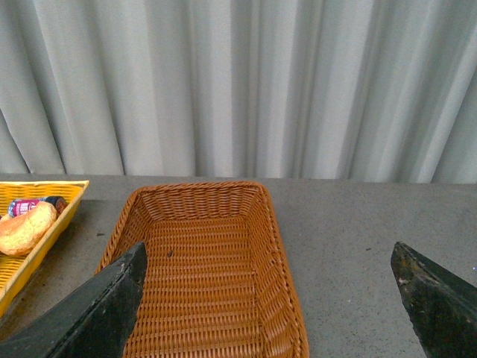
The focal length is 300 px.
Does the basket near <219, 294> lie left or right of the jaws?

Left, as far as I can tell.

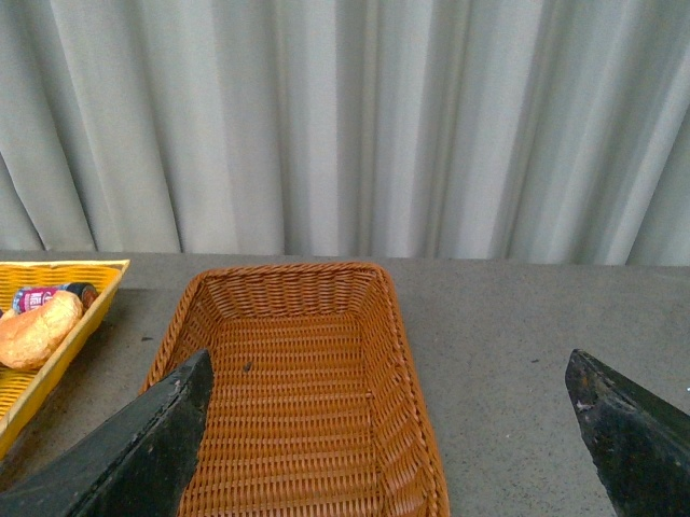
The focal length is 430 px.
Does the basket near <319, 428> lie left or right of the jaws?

Left, as far as I can tell.

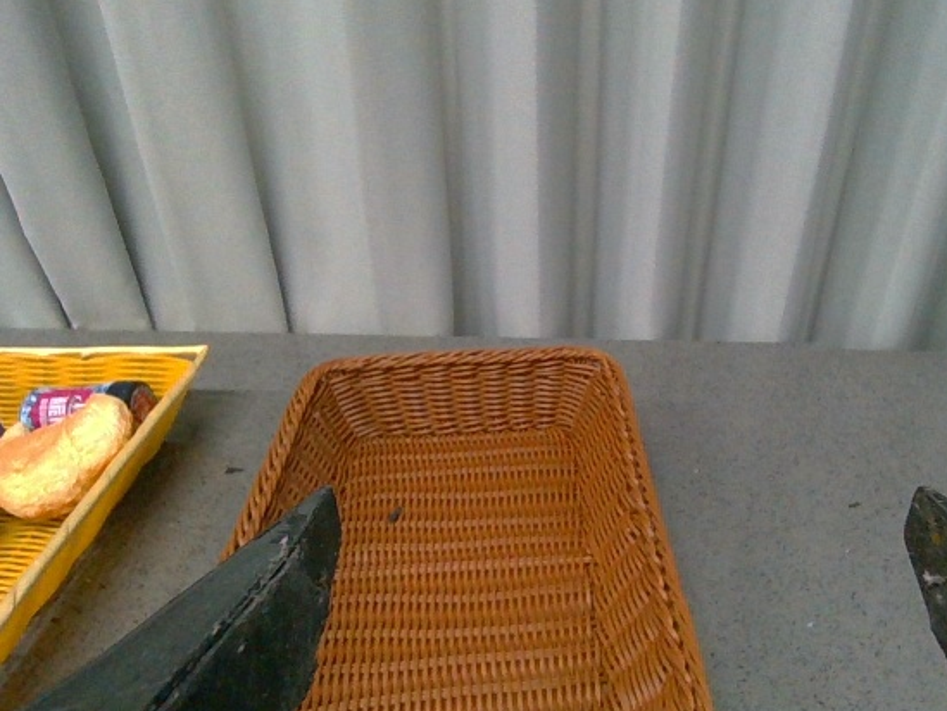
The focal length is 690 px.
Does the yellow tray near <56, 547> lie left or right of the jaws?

Left, as far as I can tell.

